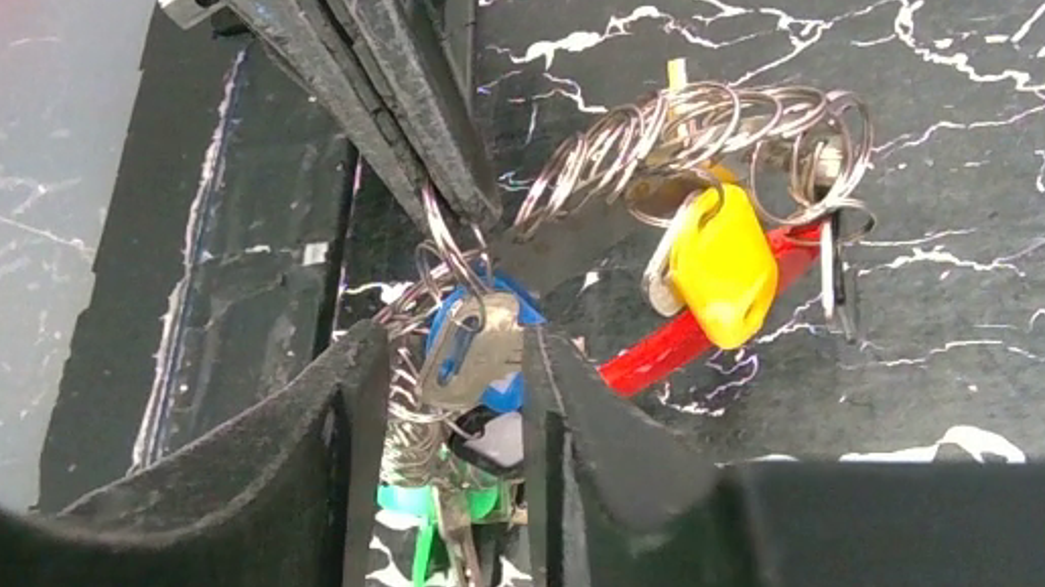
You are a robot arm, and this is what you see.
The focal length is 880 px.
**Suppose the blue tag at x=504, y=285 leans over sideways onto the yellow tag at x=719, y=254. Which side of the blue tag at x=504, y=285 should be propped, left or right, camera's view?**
Right

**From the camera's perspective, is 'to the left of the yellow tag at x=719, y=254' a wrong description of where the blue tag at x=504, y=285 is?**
No

